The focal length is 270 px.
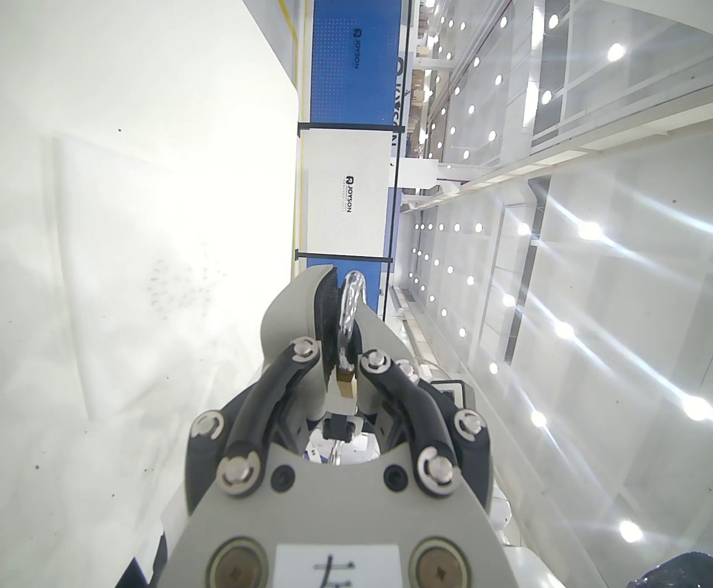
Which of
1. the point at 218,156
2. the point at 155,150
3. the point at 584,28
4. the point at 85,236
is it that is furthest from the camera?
the point at 584,28

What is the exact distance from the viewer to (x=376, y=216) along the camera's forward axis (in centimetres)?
302.4

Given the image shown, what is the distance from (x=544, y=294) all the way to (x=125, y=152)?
8.804 meters

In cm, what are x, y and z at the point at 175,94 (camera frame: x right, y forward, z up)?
(-16.0, 23.5, 18.5)

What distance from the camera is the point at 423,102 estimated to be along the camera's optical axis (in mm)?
10368

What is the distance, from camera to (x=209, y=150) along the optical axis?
0.299m

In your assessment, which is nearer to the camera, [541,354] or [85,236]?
[85,236]

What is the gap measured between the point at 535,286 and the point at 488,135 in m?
5.026

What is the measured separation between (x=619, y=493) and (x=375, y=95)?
8583mm

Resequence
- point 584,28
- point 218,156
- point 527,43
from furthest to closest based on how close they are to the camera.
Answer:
point 527,43
point 584,28
point 218,156

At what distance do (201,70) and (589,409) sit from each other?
27.729ft

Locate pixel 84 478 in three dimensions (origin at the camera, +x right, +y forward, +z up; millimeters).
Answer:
(-201, 184, -140)

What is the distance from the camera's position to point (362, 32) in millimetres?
2496

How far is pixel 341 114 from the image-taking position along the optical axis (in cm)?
274.3

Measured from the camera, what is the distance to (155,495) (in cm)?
26.9

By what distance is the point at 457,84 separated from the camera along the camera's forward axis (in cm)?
951.2

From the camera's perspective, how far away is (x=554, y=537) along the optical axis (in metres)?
6.082

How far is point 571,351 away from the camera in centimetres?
631.4

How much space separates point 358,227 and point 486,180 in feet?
24.636

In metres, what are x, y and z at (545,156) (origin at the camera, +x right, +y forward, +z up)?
(4.857, 6.280, 3.377)

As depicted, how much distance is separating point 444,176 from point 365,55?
27.317 feet

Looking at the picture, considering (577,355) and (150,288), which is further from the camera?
(577,355)

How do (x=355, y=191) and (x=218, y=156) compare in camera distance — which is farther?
(x=355, y=191)
